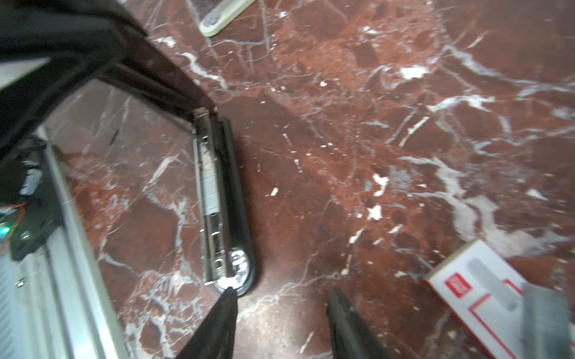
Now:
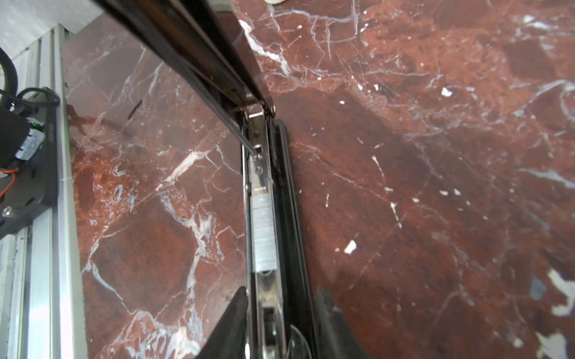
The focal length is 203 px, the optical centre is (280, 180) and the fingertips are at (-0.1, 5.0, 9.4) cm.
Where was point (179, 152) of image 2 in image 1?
[155, 160]
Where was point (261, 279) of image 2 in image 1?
[211, 218]
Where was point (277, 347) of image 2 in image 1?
[222, 255]
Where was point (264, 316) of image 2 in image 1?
[214, 240]
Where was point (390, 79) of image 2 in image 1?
[291, 81]
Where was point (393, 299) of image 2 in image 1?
[299, 213]
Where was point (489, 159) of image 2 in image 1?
[346, 120]
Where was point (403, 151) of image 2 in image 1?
[300, 126]
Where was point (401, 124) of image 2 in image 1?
[299, 109]
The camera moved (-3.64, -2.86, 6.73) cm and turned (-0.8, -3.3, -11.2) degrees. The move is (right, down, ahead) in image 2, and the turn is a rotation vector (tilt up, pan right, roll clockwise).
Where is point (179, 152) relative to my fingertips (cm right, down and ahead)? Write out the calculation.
Same point in image 1: (155, 160)
Lens distortion: small, but non-square pixels can throw off triangulation
Estimated depth ≈ 18.0 cm
Right of the camera ≈ -8.9 cm
Down from the camera ≈ -2.3 cm
From the fingertips = (right, down, depth) − fingertips = (-8.9, -2.3, 18.0) − (-0.1, 5.0, 9.4) = (-8.8, -7.3, 8.6) cm
Between the fingers? no
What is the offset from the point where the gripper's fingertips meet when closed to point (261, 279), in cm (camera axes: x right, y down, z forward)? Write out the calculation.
Same point in image 1: (211, 218)
Lens distortion: small
With the camera's turn undone = (211, 218) rotated by (0.8, 3.3, 11.2) degrees = (218, 202)
Disparity in y = 202 − 279 = -77 px
Pixels from centre = 202 − 180 = 22 px
Depth = (focal length × move down − pixels from centre × move ahead) / disparity = (203 × (-2.86) − 22 × 6.73) / (-77) = (-580.58 − 148.06) / (-77) = -728.64 / (-77) = 9.5 cm
Right of the camera ≈ -0.9 cm
Down from the camera ≈ 4.3 cm
From the fingertips = (right, down, depth) − fingertips = (-0.9, 4.3, 9.5) − (-0.1, 5.0, 9.4) = (-0.8, -0.7, 0.1) cm
Between the fingers? yes
